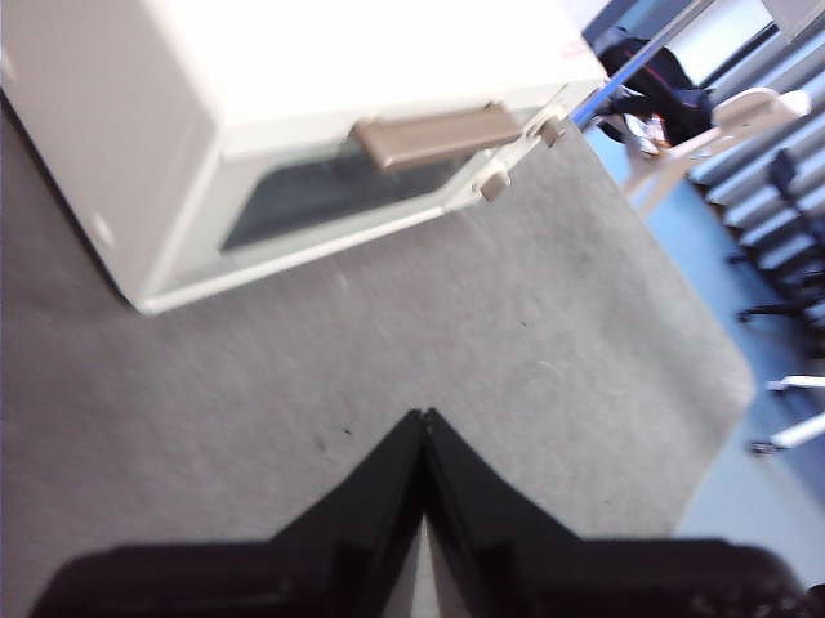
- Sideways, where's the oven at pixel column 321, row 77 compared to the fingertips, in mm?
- 49mm left
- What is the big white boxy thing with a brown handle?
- A toaster oven.
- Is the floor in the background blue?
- Yes, it's blue.
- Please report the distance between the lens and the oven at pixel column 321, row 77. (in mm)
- 278mm
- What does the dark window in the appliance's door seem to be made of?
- Glass.
